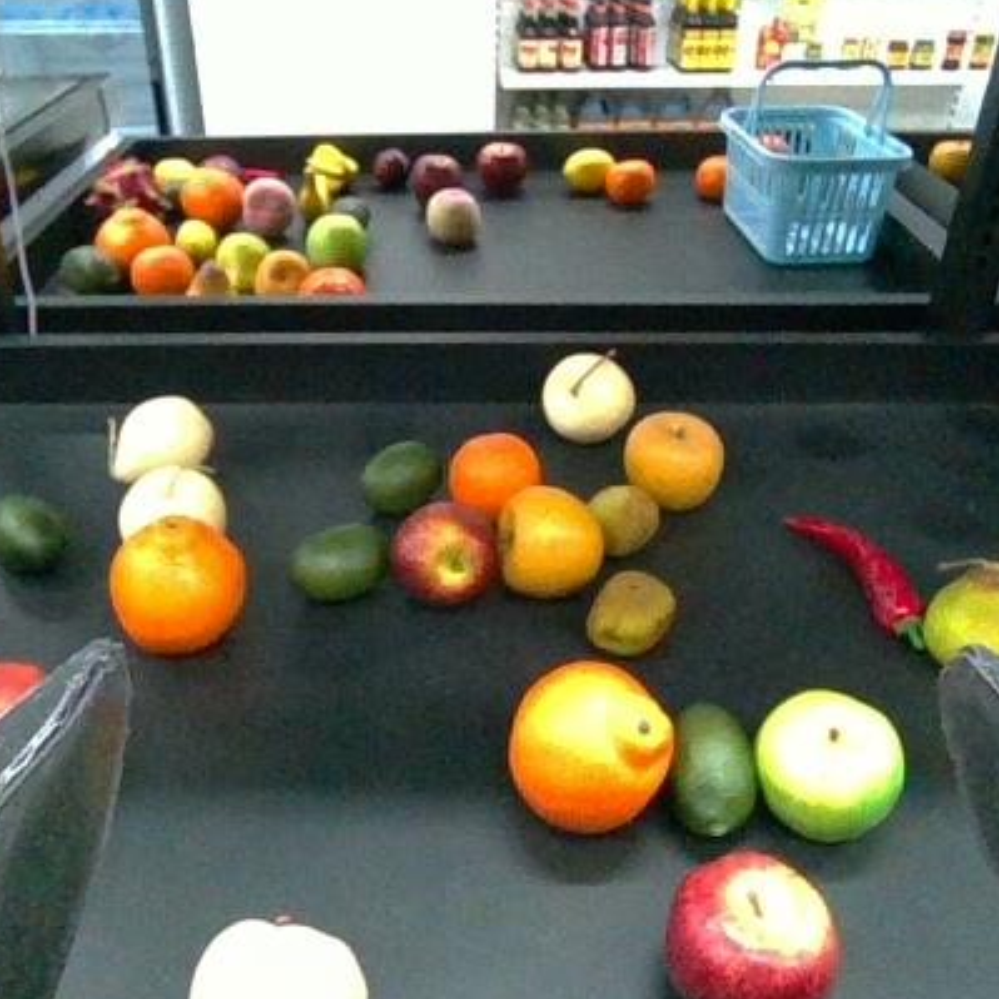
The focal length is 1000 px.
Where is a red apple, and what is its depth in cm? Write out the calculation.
Position in the image: (752, 942)
Edge pixels: (670, 917), (838, 973)
Apparent span = sqrt((838 - 670)^2 + (973 - 917)^2) = 177 px
Actual span: about 8.0 cm
Depth = focal length * actual span / apparent span = 1000 * 8.0 / 177 = 45.2 cm
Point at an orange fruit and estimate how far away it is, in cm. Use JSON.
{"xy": [592, 744], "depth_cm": 55.4}
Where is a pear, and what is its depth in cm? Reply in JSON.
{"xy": [985, 612], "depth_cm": 68.2}
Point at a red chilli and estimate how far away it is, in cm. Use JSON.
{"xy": [882, 584], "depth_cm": 75.4}
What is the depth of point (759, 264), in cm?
140.3
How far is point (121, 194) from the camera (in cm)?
148.7
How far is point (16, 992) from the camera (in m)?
0.081
